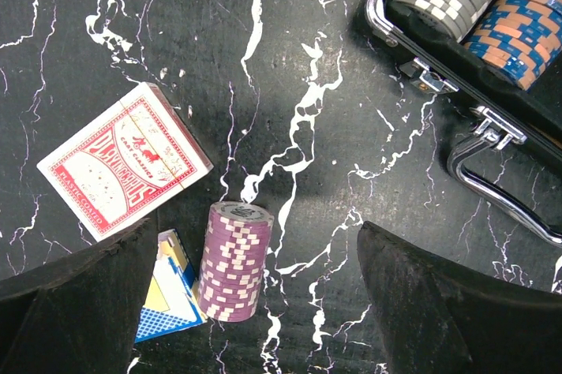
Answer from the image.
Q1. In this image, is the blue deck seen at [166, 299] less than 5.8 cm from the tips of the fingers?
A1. no

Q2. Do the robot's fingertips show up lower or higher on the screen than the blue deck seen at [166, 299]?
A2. higher

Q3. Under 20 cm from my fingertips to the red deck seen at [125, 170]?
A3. yes

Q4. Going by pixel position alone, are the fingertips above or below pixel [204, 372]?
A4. above

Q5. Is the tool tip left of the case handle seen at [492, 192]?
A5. yes

